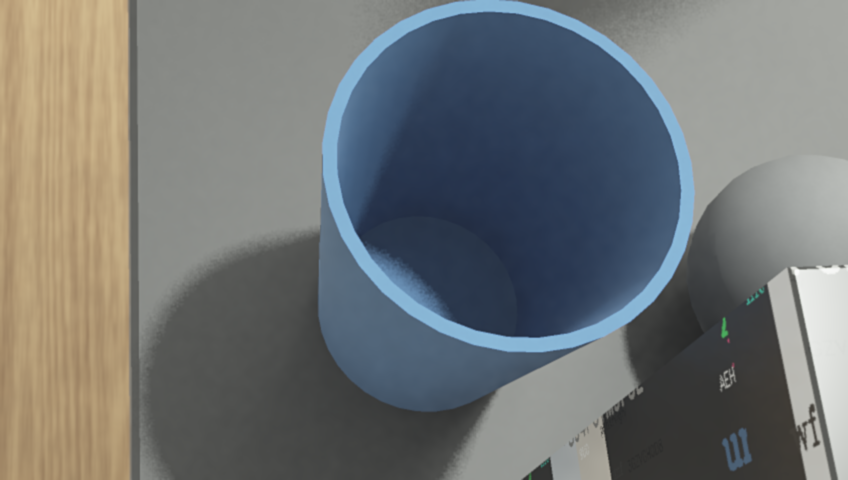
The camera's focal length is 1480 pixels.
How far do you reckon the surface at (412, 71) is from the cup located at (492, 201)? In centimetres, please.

6.5 cm

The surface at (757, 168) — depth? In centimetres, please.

39.0 cm

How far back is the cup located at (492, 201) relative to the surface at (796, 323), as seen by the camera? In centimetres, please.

15.9 cm

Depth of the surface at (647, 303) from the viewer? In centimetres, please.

31.0 cm

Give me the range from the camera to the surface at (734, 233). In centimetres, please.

37.6 cm

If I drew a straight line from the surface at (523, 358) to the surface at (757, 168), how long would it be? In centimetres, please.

11.3 cm

